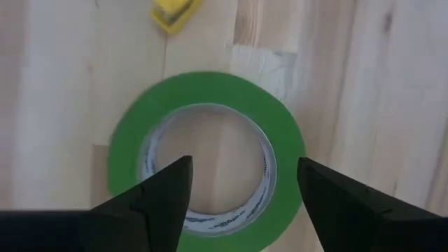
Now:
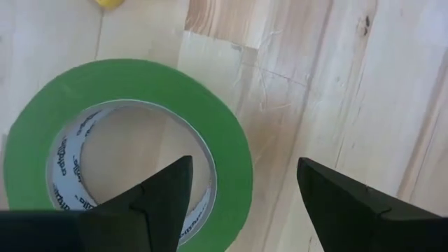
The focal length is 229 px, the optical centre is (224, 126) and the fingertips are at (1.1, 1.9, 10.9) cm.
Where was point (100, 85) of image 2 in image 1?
[177, 95]
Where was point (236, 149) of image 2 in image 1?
[290, 136]
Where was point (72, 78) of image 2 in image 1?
[155, 92]
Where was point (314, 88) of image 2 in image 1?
[347, 82]
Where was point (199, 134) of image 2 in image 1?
[258, 125]
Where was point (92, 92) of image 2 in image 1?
[171, 101]
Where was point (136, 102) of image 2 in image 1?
[204, 105]
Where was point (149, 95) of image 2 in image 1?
[215, 98]
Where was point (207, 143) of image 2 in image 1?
[265, 132]
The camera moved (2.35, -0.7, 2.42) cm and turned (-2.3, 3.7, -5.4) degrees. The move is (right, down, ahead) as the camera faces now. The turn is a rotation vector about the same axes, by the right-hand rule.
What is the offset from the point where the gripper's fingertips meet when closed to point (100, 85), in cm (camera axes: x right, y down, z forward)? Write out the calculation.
Match in image 1: (177, 95)
Lens distortion: small
Corrected for the turn = (177, 95) rotated by (2.3, -3.7, 5.4) degrees = (165, 80)
Shift in x = 165 - 100 = 65 px
Pixels from centre = 165 - 224 = -59 px
Depth = (focal length * move right - pixels from centre * move ahead) / shift = (229 * 2.35 - (-59) * 2.42) / 65 = (538.15 - (-142.78)) / 65 = 680.93 / 65 = 10.5 cm
Right of the camera = (x - centre x) * depth / focal length = (100 - 224) * 10.5 / 229 = -5.7 cm
Down from the camera = (y - centre y) * depth / focal length = (85 - 126) * 10.5 / 229 = -1.9 cm
Offset = (right, down, depth) - fingertips = (-5.7, -1.9, 10.5) - (1.1, 1.9, 10.9) = (-6.8, -3.8, -0.4) cm
If I closed now, would that point be between the fingertips? no
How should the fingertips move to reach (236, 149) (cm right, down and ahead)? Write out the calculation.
Match in image 1: (290, 136)
Lens distortion: small
Corrected for the turn = (290, 136) rotated by (2.3, -3.7, 5.4) degrees = (273, 132)
Shift in x = 273 - 236 = 37 px
Pixels from centre = 273 - 224 = 49 px
Depth = (focal length * move right - pixels from centre * move ahead) / shift = (229 * 2.35 - 49 * 2.42) / 37 = (538.15 - 118.58) / 37 = 419.57 / 37 = 11.3 cm
Right of the camera = (x - centre x) * depth / focal length = (236 - 224) * 11.3 / 229 = 0.6 cm
Down from the camera = (y - centre y) * depth / focal length = (149 - 126) * 11.3 / 229 = 1.1 cm
Offset = (right, down, depth) - fingertips = (0.6, 1.1, 11.3) - (1.1, 1.9, 10.9) = (-0.5, -0.8, 0.4) cm
If I closed now, would that point be between the fingertips? maybe
